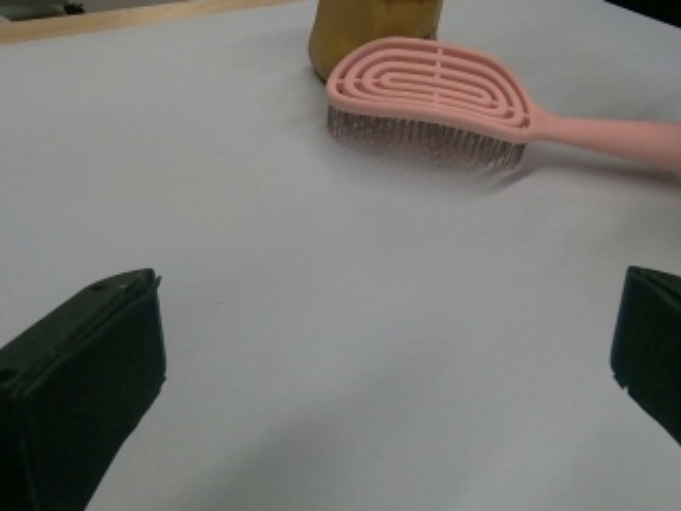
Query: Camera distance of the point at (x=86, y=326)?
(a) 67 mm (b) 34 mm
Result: (a)
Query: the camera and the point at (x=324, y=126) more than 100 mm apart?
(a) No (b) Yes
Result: (b)
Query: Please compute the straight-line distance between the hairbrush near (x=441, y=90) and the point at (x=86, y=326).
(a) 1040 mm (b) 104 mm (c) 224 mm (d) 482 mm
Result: (c)
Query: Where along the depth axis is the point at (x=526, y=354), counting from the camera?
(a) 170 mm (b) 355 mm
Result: (a)
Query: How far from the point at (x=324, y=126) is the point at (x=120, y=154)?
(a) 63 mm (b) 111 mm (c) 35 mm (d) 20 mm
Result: (b)
